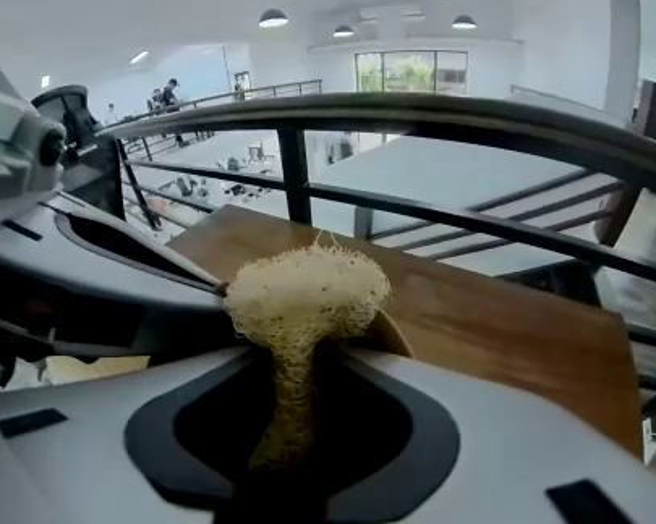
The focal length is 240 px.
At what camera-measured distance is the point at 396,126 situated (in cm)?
41.5

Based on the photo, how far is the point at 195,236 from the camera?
0.587m

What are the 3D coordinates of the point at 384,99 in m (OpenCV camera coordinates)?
(0.115, -0.298, 0.393)

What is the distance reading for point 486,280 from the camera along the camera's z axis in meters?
0.429

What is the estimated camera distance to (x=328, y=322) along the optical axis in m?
0.095

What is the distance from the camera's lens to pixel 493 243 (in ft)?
6.245

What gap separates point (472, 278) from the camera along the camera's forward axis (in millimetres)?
436

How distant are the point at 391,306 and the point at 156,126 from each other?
1.109 m

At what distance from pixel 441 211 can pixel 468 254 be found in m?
1.903

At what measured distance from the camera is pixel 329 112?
0.449 m

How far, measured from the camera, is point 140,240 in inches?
3.74

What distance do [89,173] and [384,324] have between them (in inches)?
41.04

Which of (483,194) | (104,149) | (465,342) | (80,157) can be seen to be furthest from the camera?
(483,194)

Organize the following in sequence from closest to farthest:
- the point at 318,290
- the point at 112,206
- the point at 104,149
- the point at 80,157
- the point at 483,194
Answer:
1. the point at 318,290
2. the point at 80,157
3. the point at 104,149
4. the point at 112,206
5. the point at 483,194

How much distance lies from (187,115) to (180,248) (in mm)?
512

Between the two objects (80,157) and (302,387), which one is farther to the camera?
(80,157)

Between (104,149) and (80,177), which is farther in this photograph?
(104,149)

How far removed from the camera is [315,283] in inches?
3.82

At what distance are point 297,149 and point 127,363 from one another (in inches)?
22.76

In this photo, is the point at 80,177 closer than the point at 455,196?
Yes

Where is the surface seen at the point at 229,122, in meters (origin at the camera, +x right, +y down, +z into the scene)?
(-0.280, -0.401, 0.590)

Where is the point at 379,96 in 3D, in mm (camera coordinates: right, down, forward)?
(107, -308, 395)

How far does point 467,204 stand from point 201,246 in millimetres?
1995
